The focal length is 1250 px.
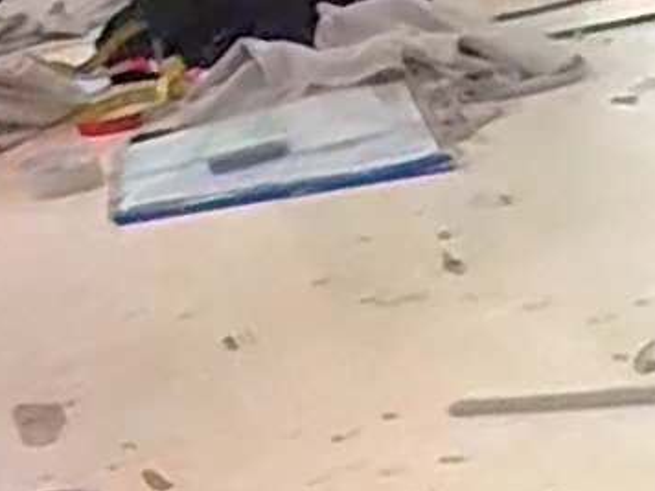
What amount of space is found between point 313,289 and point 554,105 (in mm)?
490

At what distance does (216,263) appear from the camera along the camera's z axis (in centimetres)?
100.6

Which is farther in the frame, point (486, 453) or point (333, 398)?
point (333, 398)

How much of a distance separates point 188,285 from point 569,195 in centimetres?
33.1

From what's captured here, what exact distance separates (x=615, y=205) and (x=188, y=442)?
0.449 m

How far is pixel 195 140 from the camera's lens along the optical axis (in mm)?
1294

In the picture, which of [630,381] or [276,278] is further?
[276,278]

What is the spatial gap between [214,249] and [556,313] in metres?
0.323

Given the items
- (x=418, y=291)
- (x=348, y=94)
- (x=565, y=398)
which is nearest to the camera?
(x=565, y=398)

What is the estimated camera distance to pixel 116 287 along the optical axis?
994 millimetres

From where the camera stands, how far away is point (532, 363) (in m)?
0.774

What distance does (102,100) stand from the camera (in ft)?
4.832

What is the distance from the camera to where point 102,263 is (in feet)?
3.444

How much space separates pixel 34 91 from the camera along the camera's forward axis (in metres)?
1.437

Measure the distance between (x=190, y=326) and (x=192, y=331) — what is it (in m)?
0.011

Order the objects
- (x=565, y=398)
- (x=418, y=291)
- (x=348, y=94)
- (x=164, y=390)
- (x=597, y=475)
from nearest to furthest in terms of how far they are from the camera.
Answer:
(x=597, y=475) < (x=565, y=398) < (x=164, y=390) < (x=418, y=291) < (x=348, y=94)

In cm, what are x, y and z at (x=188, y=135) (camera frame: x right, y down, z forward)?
(-14.5, -11.5, 131.3)

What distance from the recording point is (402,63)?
4.392 feet

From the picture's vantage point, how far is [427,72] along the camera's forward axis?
1326mm

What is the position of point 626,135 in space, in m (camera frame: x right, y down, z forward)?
(0.286, -0.105, 1.195)

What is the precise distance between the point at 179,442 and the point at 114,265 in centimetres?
33.3

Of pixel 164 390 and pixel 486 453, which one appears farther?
pixel 164 390

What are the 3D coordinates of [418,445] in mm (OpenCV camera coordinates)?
(52, 114, 703)
